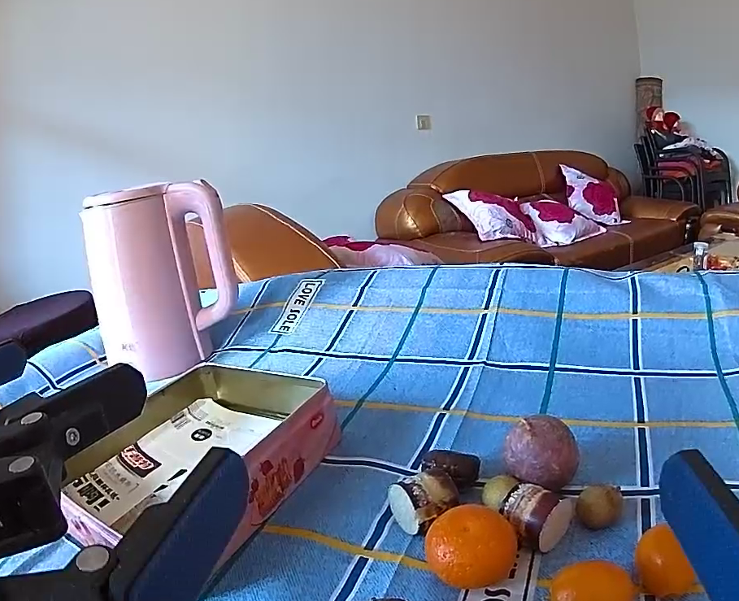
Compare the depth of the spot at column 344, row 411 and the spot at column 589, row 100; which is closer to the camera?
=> the spot at column 344, row 411
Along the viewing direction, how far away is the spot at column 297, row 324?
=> 0.59 meters
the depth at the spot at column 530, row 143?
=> 3.30 meters
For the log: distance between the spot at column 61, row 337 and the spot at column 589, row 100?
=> 3.90 meters
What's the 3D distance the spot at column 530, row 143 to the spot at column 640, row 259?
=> 1.21 meters
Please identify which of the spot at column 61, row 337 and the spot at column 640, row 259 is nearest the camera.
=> the spot at column 61, row 337
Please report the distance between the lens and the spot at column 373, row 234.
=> 2.86 meters
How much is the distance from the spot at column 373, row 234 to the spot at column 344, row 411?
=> 2.49 meters
